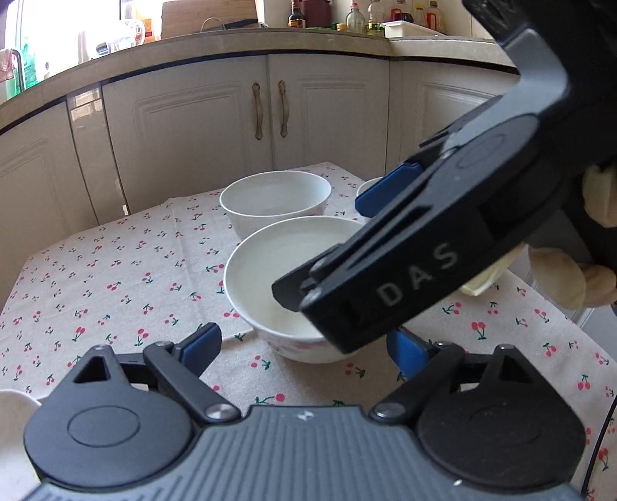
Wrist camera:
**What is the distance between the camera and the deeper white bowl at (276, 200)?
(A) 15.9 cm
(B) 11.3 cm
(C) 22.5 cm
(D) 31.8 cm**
D

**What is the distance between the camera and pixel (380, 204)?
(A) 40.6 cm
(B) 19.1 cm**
B

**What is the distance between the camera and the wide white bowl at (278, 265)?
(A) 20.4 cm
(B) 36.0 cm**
A

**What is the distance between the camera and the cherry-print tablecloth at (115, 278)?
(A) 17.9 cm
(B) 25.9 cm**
B

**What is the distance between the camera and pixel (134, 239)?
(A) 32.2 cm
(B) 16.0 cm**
A

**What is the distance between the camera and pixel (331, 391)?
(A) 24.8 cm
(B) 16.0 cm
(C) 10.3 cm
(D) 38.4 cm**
B

